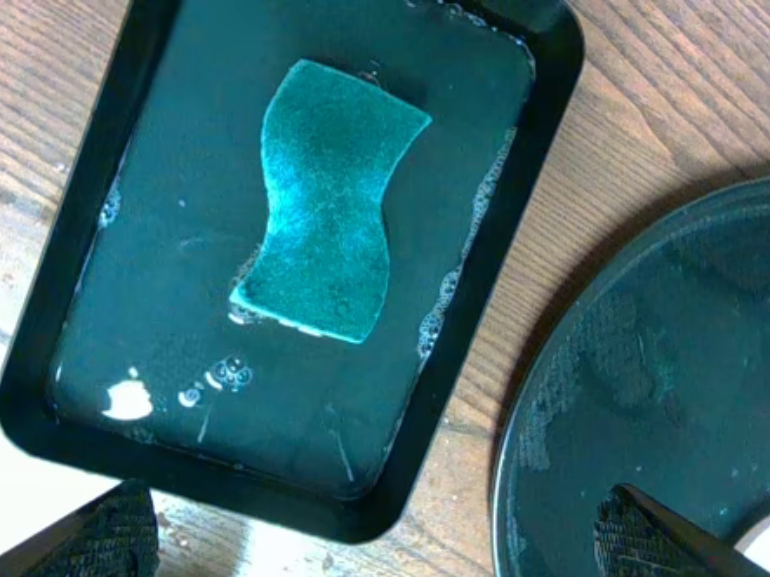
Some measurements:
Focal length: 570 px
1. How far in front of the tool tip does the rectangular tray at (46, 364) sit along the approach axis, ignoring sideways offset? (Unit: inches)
About 6.1 in.
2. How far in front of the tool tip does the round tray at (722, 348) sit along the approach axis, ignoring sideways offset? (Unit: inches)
About 8.6 in.
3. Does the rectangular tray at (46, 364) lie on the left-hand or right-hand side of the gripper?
Pretty sure it's left.
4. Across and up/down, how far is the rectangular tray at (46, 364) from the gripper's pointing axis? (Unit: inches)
Go 6.1 in to the left and 2.6 in down.
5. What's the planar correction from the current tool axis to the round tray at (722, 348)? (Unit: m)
Aligning the claw with the round tray at (722, 348) in the gripper's frame takes 0.203 m to the right and 0.091 m down.
